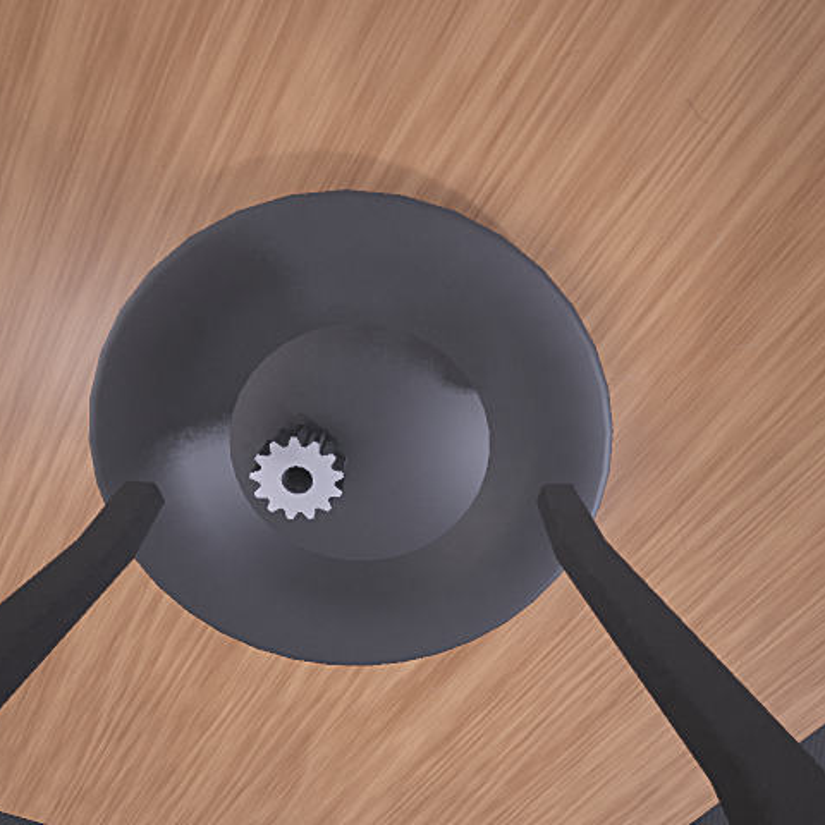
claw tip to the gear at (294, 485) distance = 5 cm
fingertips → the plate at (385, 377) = 5 cm
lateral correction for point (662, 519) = 13 cm right
